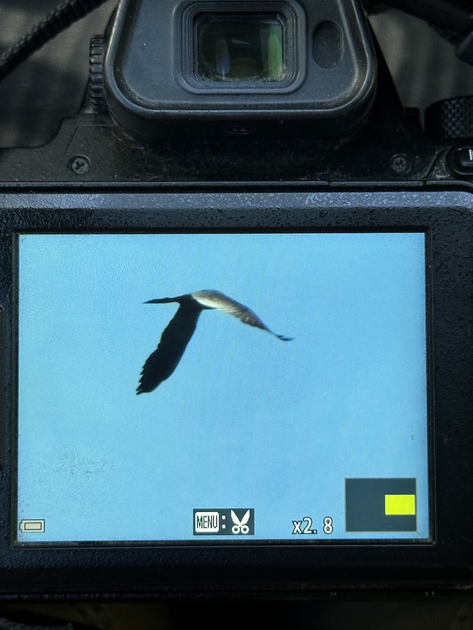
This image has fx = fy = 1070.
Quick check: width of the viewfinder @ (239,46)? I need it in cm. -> Approximately 1.3cm.
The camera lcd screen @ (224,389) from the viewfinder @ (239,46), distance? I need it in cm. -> Around 5.2cm.
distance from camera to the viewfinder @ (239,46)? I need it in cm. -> Somewhere near 16.2cm.
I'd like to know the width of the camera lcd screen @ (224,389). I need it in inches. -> 2.4in wide.
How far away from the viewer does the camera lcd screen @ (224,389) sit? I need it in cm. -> Maybe 16.3cm.
